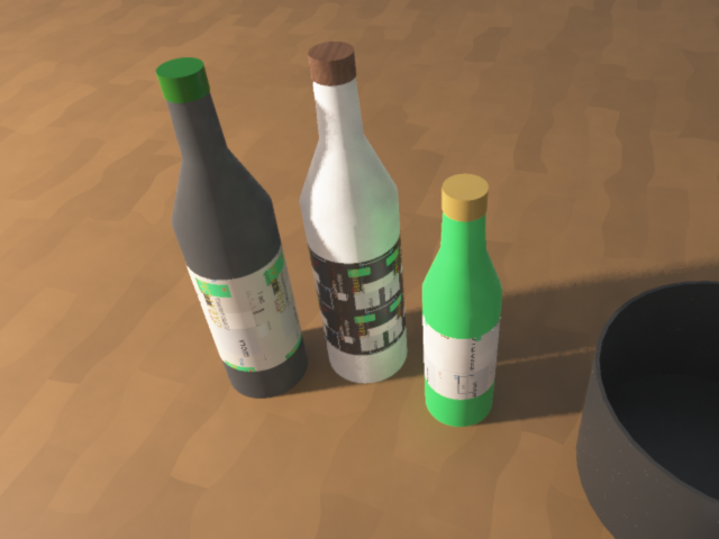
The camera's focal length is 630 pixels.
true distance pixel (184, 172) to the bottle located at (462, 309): 217 mm.
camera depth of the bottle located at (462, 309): 445 mm.
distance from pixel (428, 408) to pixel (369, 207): 201 mm.
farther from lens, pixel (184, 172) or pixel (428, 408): Pixel (428, 408).
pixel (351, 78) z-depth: 412 mm.
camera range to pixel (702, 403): 528 mm.
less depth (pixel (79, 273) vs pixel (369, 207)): Pixel (369, 207).
